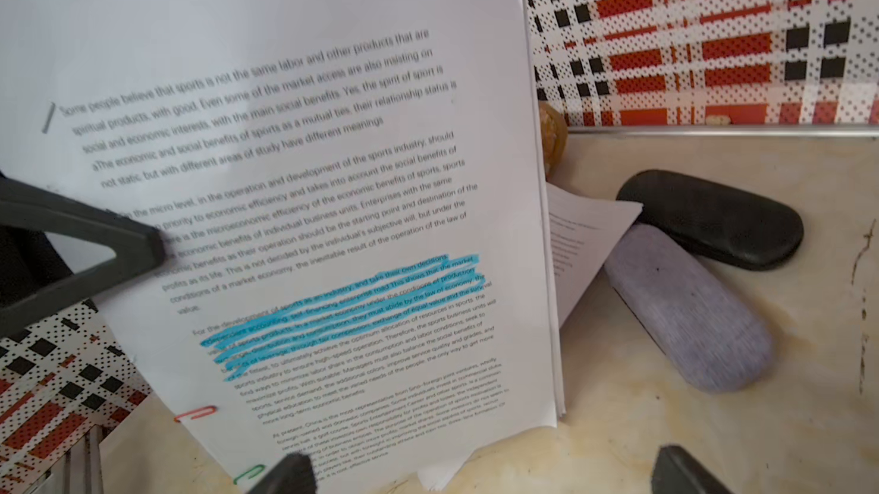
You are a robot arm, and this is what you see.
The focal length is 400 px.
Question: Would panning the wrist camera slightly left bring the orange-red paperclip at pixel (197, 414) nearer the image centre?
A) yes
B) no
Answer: A

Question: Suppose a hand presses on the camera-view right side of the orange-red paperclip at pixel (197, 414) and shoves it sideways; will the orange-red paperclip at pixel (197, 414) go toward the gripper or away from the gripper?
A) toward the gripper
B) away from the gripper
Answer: B

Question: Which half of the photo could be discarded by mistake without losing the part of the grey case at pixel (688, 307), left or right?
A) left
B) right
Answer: A

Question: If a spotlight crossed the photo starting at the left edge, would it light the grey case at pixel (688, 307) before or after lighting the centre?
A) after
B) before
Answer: A

